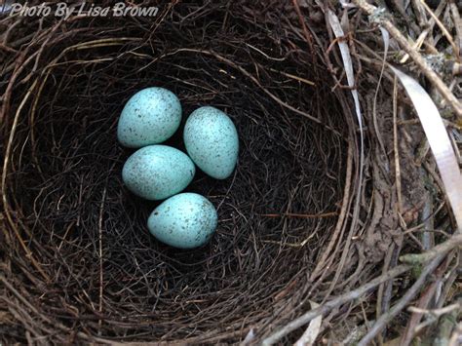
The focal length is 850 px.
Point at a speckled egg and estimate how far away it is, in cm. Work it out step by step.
Pixel: (211, 141)
Edges: (200, 108), (224, 178)
Apparent size = √((224 − 200)² + (178 − 108)²) = 74 px
Actual size ≈ 2.7 cm
Distance from the camera = focal length × actual size ÷ apparent size = 850 × 2.7 ÷ 74 = 31.0 cm
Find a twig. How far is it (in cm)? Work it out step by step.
Pixel: (99, 244)
Edges: (99, 335), (105, 189)
Apparent size = √((105 − 99)² + (335 − 189)²) = 146 px
Actual size ≈ 5.5 cm
Distance from the camera = focal length × actual size ÷ apparent size = 850 × 5.5 ÷ 146 = 32.0 cm
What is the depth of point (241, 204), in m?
0.33
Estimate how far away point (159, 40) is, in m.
0.32
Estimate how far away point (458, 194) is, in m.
0.26
